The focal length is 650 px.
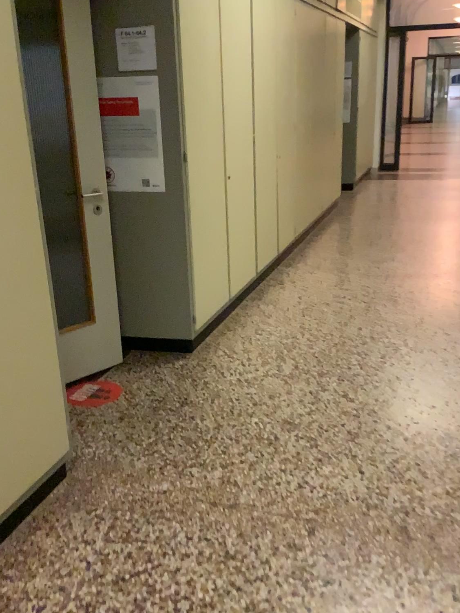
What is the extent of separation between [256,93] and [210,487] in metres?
3.00

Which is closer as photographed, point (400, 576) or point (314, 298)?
point (400, 576)

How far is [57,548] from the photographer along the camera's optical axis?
7.24 ft

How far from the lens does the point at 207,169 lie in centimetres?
372

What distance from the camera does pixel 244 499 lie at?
8.08 feet

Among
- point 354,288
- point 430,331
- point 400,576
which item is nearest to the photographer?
point 400,576

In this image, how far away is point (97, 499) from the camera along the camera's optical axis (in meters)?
2.47

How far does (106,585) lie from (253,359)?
185 centimetres

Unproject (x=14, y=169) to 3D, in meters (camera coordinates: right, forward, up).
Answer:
(-0.70, 2.10, 0.44)

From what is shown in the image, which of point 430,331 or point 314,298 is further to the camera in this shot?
point 314,298

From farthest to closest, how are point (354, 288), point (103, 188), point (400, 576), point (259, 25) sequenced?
1. point (354, 288)
2. point (259, 25)
3. point (103, 188)
4. point (400, 576)

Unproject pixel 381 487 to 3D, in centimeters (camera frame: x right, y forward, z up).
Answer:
(59, 251, -70)

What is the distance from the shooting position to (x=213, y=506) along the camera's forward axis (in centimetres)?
243

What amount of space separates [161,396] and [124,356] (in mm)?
574

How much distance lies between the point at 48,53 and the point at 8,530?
2475 mm

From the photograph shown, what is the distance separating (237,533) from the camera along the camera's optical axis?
7.47 ft

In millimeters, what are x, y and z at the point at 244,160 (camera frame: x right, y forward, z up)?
(97, 4399, 994)

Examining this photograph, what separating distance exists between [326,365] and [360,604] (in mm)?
1766

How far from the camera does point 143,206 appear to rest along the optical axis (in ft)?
11.7

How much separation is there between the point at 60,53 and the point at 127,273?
1225mm

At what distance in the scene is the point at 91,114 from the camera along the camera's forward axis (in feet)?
10.7

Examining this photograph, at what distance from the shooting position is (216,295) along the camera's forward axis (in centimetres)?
413
